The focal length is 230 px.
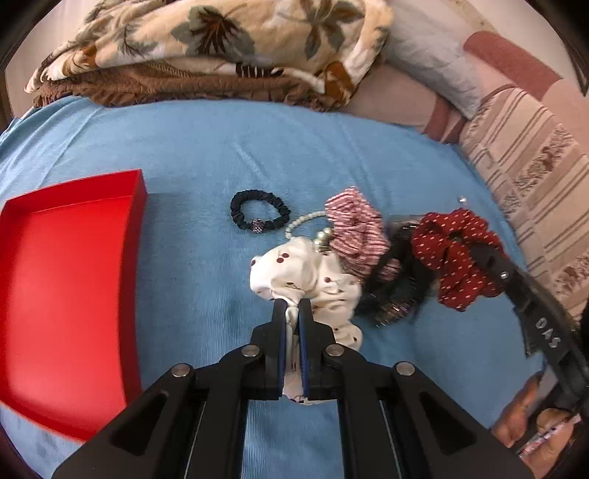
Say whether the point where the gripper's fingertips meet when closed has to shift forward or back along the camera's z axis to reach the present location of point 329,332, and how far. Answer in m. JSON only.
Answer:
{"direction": "back", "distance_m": 0.039}

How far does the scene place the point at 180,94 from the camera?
1.005ft

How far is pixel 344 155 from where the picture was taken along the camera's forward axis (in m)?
0.315

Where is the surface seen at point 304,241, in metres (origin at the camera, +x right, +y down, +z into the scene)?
(0.007, -0.003, 0.135)

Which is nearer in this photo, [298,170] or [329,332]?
[329,332]

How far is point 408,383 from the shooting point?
0.187 ft

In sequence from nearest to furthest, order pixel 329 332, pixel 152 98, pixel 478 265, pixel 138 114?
pixel 329 332 → pixel 478 265 → pixel 138 114 → pixel 152 98

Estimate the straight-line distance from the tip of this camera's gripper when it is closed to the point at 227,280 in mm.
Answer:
75

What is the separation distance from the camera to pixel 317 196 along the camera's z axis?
25.6 centimetres

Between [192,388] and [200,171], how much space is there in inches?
9.09

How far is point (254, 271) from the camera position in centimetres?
12.6

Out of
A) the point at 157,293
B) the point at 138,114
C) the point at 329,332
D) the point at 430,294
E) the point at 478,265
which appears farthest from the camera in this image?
the point at 138,114

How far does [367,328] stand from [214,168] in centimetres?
23.4

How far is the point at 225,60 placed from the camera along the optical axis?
0.275 meters

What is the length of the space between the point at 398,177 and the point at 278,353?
341 millimetres

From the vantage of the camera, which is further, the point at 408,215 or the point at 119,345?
the point at 408,215

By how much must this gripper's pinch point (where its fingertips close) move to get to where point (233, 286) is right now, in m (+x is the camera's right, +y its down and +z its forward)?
(-0.049, -0.003, 0.051)

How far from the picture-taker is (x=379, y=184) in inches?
11.85

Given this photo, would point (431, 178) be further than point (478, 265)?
Yes

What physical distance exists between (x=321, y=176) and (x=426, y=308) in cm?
20.4

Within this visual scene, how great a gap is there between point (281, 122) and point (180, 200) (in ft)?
0.708

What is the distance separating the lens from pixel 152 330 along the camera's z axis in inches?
5.65

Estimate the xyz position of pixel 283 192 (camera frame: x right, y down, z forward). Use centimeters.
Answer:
(-1.1, -6.1, 24.6)

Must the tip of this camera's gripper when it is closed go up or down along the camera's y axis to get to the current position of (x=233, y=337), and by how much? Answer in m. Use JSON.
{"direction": "down", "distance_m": 0.034}

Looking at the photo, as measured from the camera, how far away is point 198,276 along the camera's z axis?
17.7cm

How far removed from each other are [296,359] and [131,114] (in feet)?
1.411

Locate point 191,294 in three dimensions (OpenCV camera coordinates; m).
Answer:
(-0.082, 0.038, 0.168)
